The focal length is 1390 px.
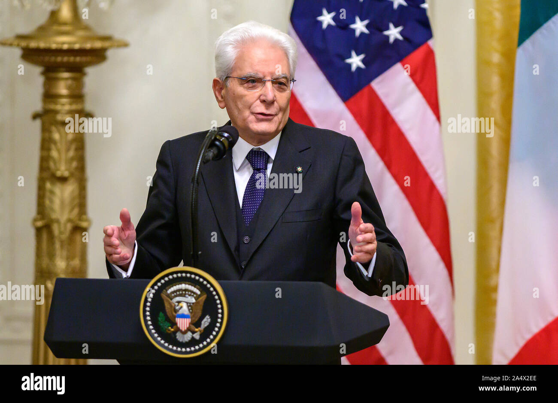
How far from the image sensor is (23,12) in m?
7.29

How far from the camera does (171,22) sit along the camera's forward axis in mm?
7254

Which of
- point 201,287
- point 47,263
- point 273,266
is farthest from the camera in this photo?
point 47,263

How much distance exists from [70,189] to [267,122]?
2461 mm

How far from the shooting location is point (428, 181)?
6.59 metres

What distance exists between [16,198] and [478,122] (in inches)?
99.5

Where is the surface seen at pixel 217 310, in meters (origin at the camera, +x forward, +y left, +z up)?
(2.90, 0.13, -0.23)

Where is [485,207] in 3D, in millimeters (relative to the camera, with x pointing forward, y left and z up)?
(6793, -1010, -29)

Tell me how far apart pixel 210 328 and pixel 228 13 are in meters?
4.45

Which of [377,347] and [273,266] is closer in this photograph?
[273,266]

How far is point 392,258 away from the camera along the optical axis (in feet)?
12.8

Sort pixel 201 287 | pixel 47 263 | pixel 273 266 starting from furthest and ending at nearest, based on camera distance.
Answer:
pixel 47 263, pixel 273 266, pixel 201 287

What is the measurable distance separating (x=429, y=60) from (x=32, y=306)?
8.47ft

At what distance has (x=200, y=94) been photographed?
7.25 metres

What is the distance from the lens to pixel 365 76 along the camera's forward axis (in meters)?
6.62

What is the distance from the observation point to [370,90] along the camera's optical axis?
6625mm

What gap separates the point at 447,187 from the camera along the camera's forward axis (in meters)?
6.87

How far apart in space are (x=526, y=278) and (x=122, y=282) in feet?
12.4

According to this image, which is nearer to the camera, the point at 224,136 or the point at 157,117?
the point at 224,136

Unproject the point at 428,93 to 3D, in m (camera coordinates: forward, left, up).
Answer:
(6.56, -0.71, 0.51)

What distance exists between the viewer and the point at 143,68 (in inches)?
288

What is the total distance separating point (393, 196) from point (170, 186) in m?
2.31
